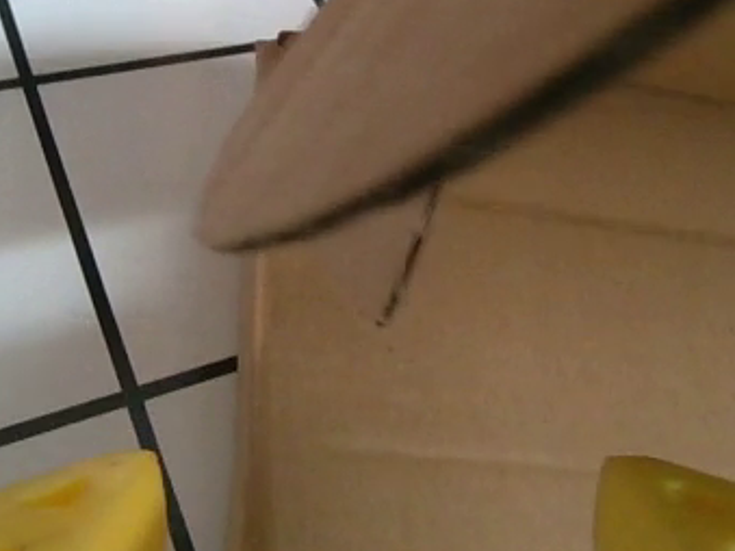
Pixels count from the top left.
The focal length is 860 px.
Are the camera and pixel column 525, row 298 less than 10 centimetres apart?
No.
What distance is pixel column 506, row 382 from the camera at (centimetres)? Tell me briefly.
Maybe 22.1 centimetres.
Estimate the distance that separates pixel column 504, row 356 and pixel column 226, row 434. Report lengths in centimetres. Answer in a sentence.
I get 7.3 centimetres.
what depth is pixel column 146, row 443 at
Report lengths in centimetres. Tell me briefly.
Depth: 19.5 centimetres.
In this picture, how far from the camera is pixel column 3, row 270 (centimetres)? Tell me briefly.
Somewhere near 20.7 centimetres.
Taking 30 centimetres as the threshold, is pixel column 159, row 359 beyond it from the camera?
No.
How far does pixel column 226, row 434 lie from the point of view of this shot (centimetres)? Tell me briefly.
Around 20.0 centimetres.
What's the camera's distance to pixel column 504, row 356 (centimetres)? Tell me briefly.
Approximately 22.4 centimetres.
